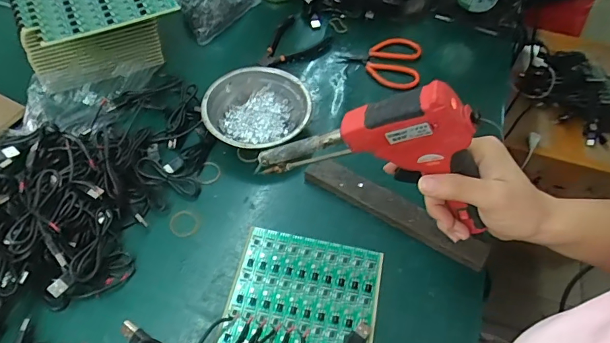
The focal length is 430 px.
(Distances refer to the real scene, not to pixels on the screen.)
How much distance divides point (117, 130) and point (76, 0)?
6.13 inches

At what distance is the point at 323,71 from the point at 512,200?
1.113 ft

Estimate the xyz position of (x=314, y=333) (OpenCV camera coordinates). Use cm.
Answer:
(0.9, 15.1, 40.4)

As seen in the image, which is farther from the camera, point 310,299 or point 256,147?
point 256,147

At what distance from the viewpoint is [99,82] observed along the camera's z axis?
562mm

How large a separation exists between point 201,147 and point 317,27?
26.5 centimetres

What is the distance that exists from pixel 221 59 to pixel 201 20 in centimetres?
10.2

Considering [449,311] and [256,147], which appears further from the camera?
[256,147]

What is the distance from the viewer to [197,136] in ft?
1.736

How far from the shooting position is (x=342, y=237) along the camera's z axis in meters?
0.460

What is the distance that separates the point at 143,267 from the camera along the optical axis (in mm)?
437

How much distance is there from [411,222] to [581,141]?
0.666 meters

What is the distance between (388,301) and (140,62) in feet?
1.418

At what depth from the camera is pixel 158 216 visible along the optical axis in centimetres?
47.1

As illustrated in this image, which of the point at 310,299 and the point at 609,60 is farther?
the point at 609,60

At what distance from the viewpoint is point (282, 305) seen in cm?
41.9

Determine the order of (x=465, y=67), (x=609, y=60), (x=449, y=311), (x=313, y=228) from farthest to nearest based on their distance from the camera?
(x=609, y=60), (x=465, y=67), (x=313, y=228), (x=449, y=311)

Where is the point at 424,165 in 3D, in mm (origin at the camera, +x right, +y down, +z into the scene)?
(91, -4, 329)

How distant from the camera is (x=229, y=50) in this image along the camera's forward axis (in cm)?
69.6

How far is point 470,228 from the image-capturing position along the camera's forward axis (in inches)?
14.51

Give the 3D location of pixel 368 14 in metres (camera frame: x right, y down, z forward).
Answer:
(0.095, -0.235, 0.650)

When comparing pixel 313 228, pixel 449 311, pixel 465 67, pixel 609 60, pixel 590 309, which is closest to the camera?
pixel 590 309

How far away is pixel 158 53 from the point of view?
579 millimetres
